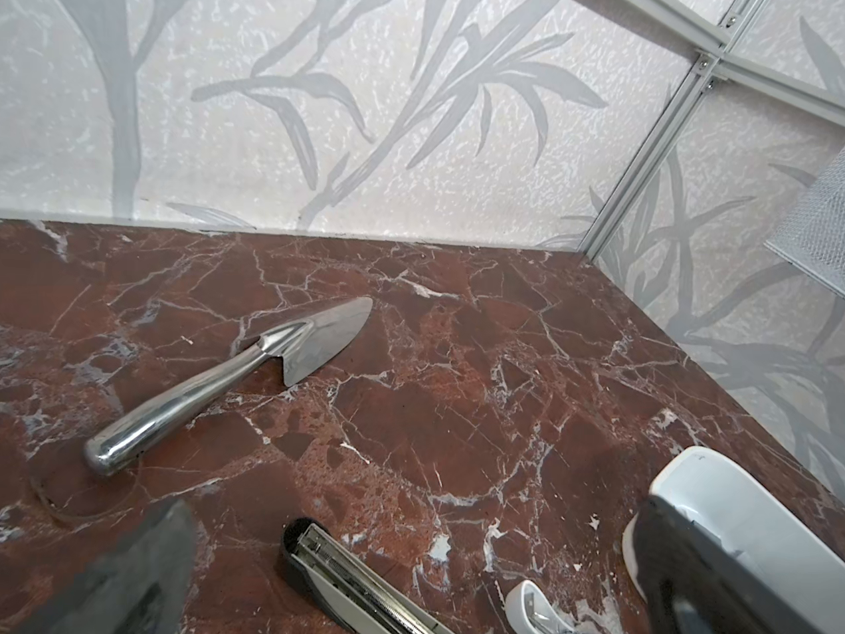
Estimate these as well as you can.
With a horizontal ruler's zero at the left edge of the photo, which has the larger reading, the long grey stapler or the steel trowel?
Answer: The long grey stapler.
In image coordinates where y increases downward, which object has the bigger y value: the long grey stapler or the steel trowel?
Answer: The long grey stapler.
Suppose the gripper grabbed at its current spot and missed the steel trowel; from the camera's view, was the miss to the left or right of the steel trowel?
Answer: Right.
